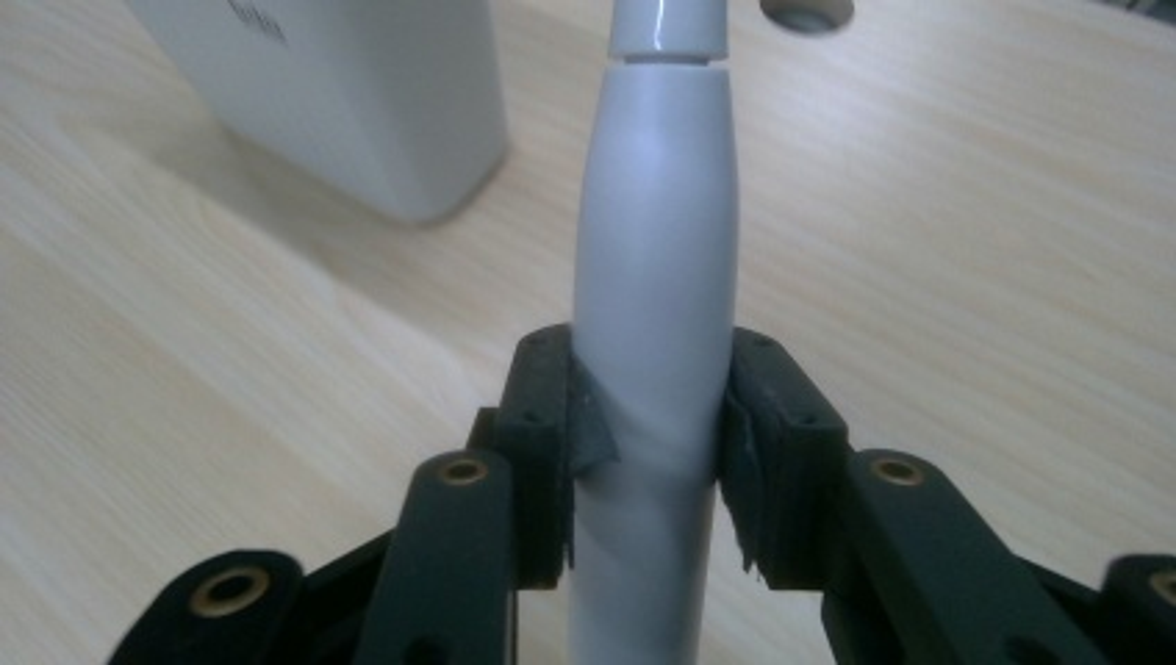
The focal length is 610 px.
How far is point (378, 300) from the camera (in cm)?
24.6
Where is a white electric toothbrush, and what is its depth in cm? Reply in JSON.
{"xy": [658, 209], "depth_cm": 8.0}
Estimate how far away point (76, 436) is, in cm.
22.2
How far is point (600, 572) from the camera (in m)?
0.096
